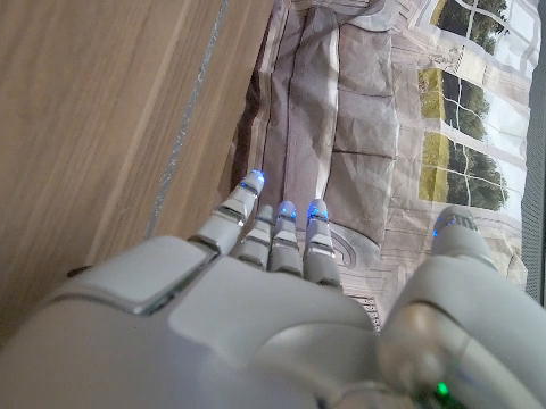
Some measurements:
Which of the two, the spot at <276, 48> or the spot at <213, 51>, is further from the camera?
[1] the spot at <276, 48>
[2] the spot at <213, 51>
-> [1]
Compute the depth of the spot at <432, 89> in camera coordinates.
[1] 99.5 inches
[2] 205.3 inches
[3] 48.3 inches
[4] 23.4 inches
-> [4]
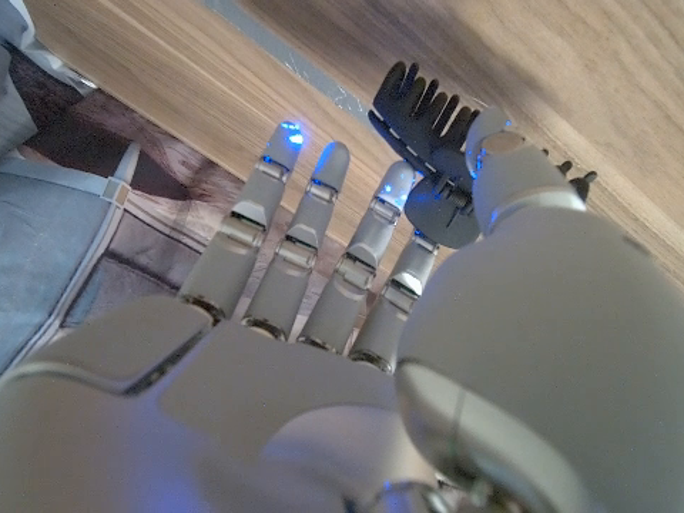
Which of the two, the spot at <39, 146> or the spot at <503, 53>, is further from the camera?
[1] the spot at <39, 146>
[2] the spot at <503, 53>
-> [1]
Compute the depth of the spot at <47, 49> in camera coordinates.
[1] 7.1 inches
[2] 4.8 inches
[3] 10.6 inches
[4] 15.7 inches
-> [4]
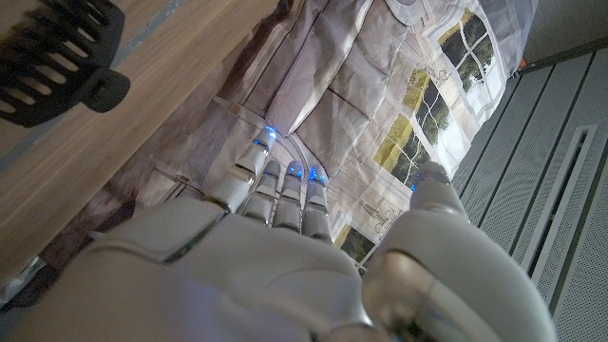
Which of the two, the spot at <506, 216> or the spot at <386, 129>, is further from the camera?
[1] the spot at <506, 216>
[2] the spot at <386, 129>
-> [1]
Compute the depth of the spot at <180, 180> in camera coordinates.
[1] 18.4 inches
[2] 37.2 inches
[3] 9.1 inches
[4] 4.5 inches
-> [1]
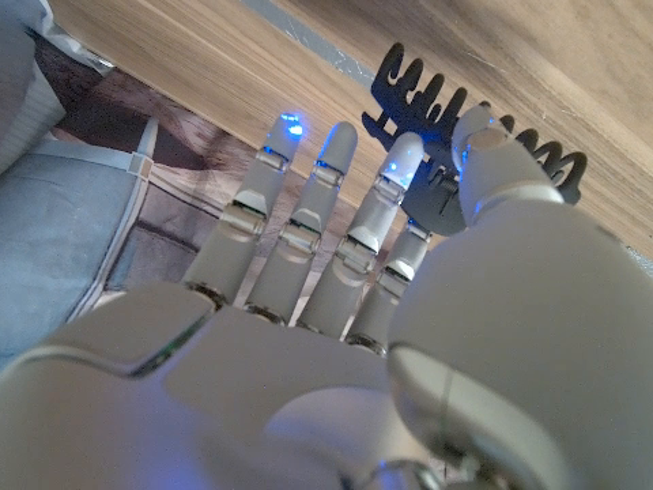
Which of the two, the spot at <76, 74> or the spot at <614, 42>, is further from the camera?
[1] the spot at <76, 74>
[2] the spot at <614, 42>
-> [1]
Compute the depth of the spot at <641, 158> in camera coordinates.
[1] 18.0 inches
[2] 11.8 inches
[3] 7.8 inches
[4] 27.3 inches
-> [3]
